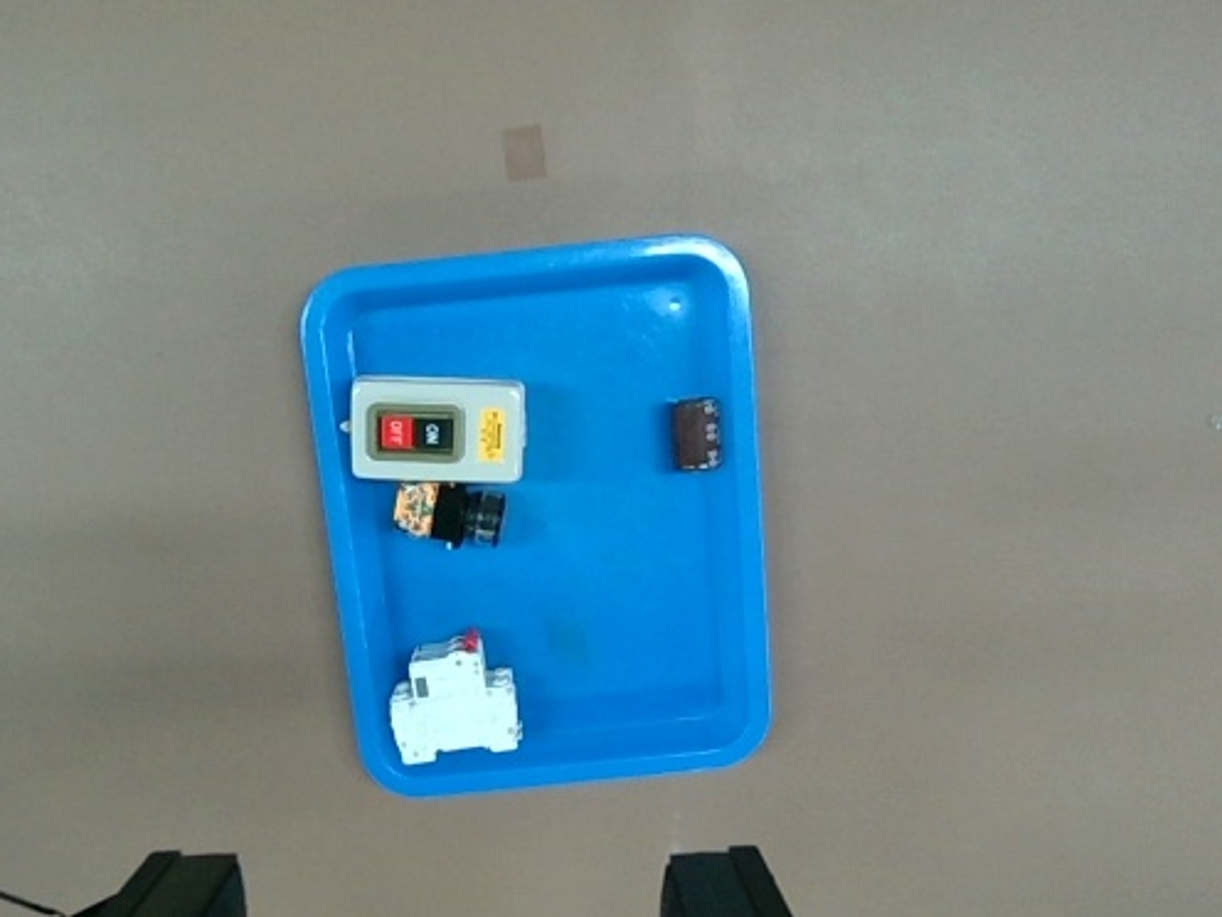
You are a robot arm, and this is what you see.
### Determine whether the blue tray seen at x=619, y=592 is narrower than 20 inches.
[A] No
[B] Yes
B

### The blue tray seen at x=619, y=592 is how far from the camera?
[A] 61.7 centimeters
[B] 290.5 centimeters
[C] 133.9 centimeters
A

